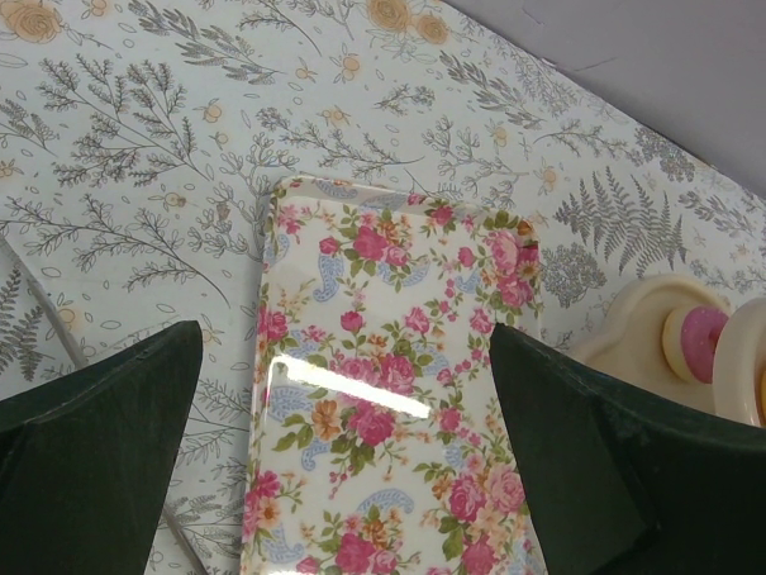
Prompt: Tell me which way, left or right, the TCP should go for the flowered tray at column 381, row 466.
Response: Right.

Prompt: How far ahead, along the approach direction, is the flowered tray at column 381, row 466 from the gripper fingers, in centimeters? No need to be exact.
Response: 3 cm.

